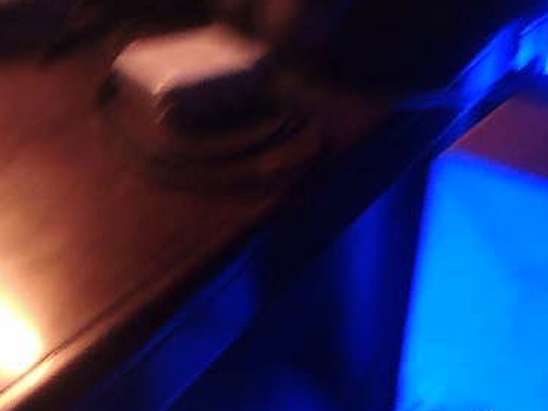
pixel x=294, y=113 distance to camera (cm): 46.6
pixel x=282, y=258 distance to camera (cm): 38.7
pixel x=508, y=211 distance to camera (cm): 34.0
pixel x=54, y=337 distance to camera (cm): 28.9
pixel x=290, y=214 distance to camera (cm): 38.1
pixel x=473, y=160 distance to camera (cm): 34.5
